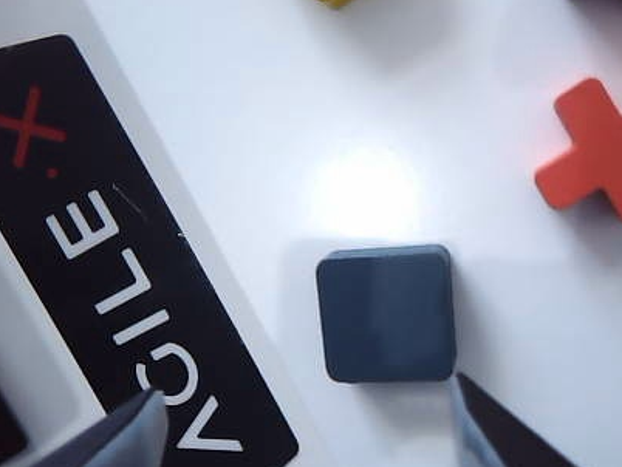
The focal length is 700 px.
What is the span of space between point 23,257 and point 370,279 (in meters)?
0.141

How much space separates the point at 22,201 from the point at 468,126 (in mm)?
158

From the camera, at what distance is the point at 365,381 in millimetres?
172

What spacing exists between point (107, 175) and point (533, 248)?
0.142 m

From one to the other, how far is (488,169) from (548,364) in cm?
5.2

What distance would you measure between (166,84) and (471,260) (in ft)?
0.300

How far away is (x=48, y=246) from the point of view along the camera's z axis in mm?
249

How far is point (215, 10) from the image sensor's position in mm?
183

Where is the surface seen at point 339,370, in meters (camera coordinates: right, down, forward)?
(0.007, 0.034, 0.174)

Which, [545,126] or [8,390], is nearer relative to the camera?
[545,126]

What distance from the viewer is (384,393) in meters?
0.187

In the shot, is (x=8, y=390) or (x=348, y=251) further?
(x=8, y=390)

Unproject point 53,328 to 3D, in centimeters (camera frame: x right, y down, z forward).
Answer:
(-9.1, 3.4, 25.3)

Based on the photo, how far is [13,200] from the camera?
249 mm

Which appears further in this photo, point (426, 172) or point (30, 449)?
point (30, 449)

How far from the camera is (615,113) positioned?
0.151 meters

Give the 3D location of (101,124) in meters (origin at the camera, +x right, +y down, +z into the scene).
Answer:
(-0.069, -0.036, 0.238)

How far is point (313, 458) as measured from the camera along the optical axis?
239 millimetres

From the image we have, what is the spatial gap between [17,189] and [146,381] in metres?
0.079

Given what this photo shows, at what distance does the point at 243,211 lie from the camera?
18.9cm

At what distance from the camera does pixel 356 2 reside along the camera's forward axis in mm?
174
